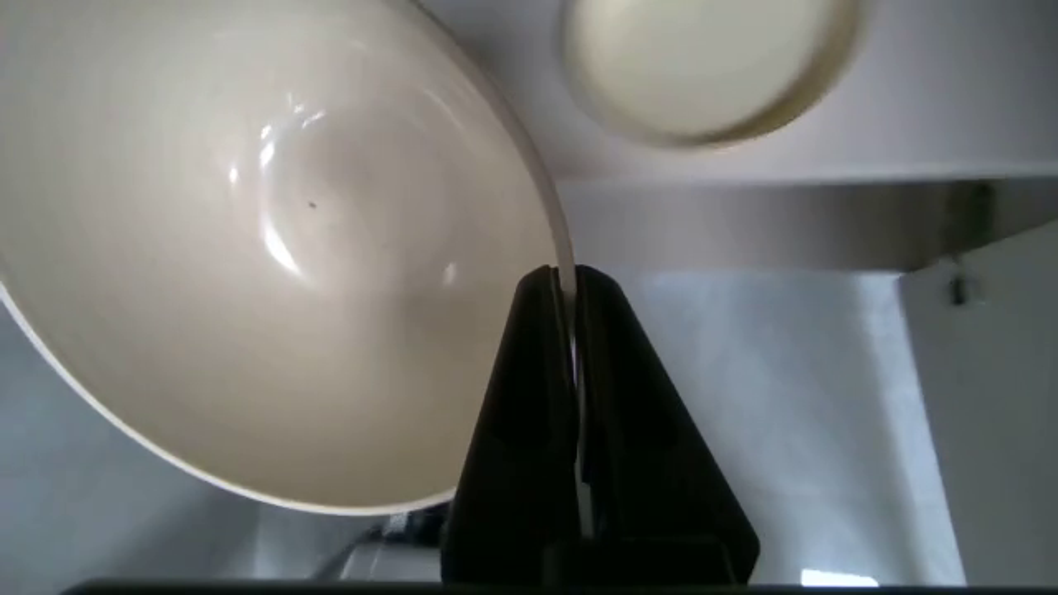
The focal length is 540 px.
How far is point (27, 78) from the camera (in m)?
0.132
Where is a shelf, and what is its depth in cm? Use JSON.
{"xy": [926, 133], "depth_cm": 26.7}
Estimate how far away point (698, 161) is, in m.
0.298
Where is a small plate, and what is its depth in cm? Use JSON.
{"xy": [703, 58], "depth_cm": 30.3}
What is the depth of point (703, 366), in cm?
66.3
